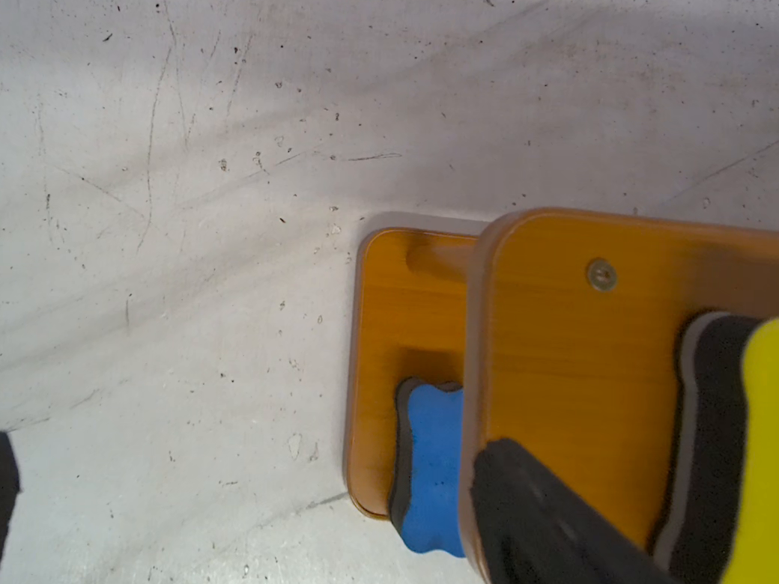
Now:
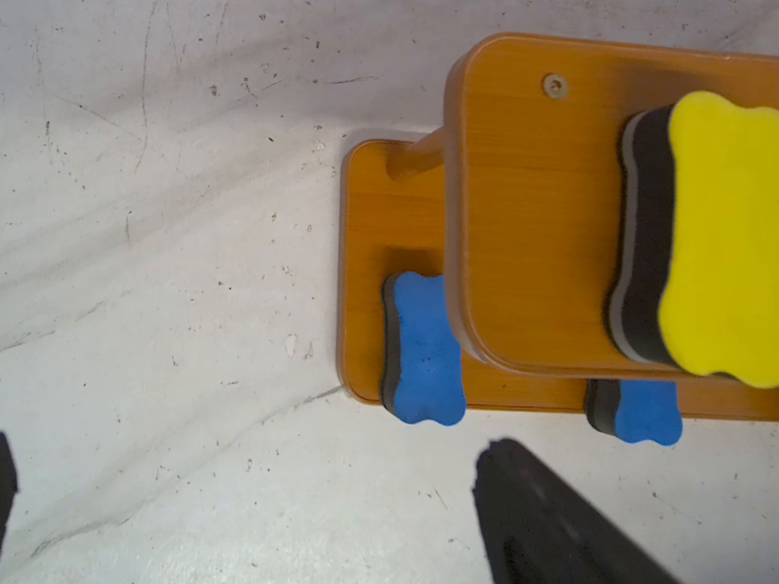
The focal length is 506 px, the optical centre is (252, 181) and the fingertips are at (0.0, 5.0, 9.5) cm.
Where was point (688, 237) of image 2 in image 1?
[759, 503]
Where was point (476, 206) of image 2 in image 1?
[499, 421]
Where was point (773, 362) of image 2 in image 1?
out of view
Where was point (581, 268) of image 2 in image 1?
[622, 500]
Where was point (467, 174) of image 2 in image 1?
[490, 381]
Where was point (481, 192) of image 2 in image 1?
[505, 403]
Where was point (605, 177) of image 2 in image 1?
[657, 387]
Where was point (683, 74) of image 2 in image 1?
[762, 262]
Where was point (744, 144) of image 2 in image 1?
out of view
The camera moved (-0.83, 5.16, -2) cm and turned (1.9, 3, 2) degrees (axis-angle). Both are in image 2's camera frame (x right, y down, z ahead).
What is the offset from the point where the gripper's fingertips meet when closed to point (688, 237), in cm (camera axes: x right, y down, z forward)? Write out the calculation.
Match in image 1: (759, 503)
Lens distortion: small
Without the rotation = (759, 503) rotated by (-1.9, -3, -2) degrees = (729, 493)
Parallax in y = 493 − 237 = 256 px
Pixels from centre = 493 − 181 = 312 px
Depth = (focal length × move down − pixels from centre × move ahead) / parallax = (506 × 5.16 − 312 × (-2)) / 256 = (2610.96 − (-624)) / 256 = 3234.96 / 256 = 12.6 cm
Right of the camera = (x − centre x) × depth / focal length = (688 − 252) × 12.6 / 506 = 10.9 cm
Down from the camera = (y − centre y) × depth / focal length = (237 − 181) × 12.6 / 506 = 1.4 cm
From the fingertips = (right, down, depth) − fingertips = (10.9, 1.4, 12.6) − (0.0, 5.0, 9.5) = (10.9, -3.6, 3.1) cm
Between the fingers? no
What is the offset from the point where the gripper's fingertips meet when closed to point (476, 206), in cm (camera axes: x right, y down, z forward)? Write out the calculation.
Match in image 1: (499, 421)
Lens distortion: small
Without the rotation = (499, 421) rotated by (-1.9, -3, -2) degrees = (479, 427)
Parallax in y = 427 − 206 = 221 px
Pixels from centre = 427 − 181 = 246 px
Depth = (focal length × move down − pixels from centre × move ahead) / parallax = (506 × 5.16 − 246 × (-2)) / 221 = (2610.96 − (-492)) / 221 = 3102.96 / 221 = 14.0 cm
Right of the camera = (x − centre x) × depth / focal length = (476 − 252) × 14.0 / 506 = 6.2 cm
Down from the camera = (y − centre y) × depth / focal length = (206 − 181) × 14.0 / 506 = 0.7 cm
From the fingertips = (right, down, depth) − fingertips = (6.2, 0.7, 14.0) − (0.0, 5.0, 9.5) = (6.2, -4.3, 4.5) cm
Between the fingers? no
